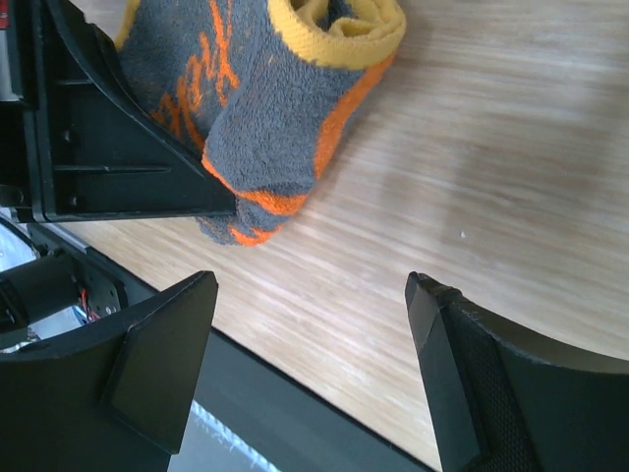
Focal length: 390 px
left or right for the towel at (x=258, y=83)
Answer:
left
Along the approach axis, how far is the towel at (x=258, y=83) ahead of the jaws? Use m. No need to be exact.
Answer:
0.06 m
